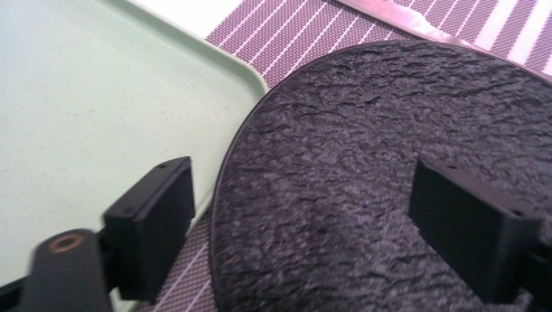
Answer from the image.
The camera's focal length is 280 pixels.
For this image, determine the depth of the pale green plastic tray near (83,98).
[A] 175 millimeters
[B] 48 millimeters
[C] 334 millimeters
[D] 92 millimeters
[A]
Report the depth value at the dark grey rough-textured round mat near (365,170).
[A] 150 millimeters
[B] 308 millimeters
[A]
How much distance lies between the purple-and-white striped placemat near (313,31) and the pale green plastic tray near (83,98), point to point?
[A] 313 millimeters
[B] 633 millimeters
[C] 154 millimeters
[D] 76 millimeters
[C]
Distance of the spot at (513,265) relative to the dark grey rough-textured round mat near (365,170)?
[A] 649 millimeters
[B] 170 millimeters
[C] 332 millimeters
[D] 87 millimeters
[D]
Length of the straight line joining the spot at (294,203) and the spot at (48,282)?
[A] 103 millimeters
[B] 37 millimeters
[C] 52 millimeters
[D] 73 millimeters
[A]
Which is the far one, the purple-and-white striped placemat near (313,31) or the spot at (294,203)?
[A] the spot at (294,203)
[B] the purple-and-white striped placemat near (313,31)
[B]
Which object lies further away from the lens, the spot at (517,226) or the spot at (219,42)?
[A] the spot at (219,42)
[B] the spot at (517,226)
[A]
